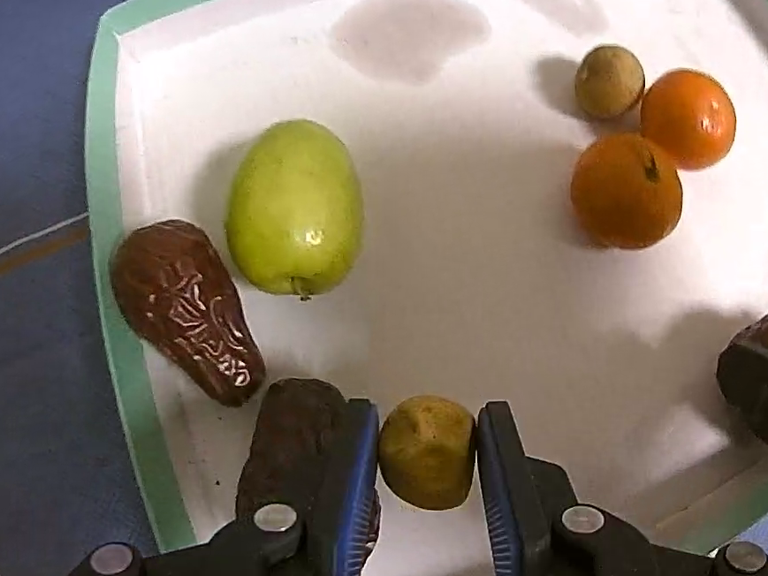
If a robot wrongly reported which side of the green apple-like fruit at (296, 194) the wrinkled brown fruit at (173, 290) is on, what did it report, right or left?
right
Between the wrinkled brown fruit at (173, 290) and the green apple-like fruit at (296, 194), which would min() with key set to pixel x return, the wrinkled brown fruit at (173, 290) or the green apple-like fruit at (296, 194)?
the wrinkled brown fruit
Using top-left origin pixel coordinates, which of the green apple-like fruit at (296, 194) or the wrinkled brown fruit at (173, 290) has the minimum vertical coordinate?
the green apple-like fruit
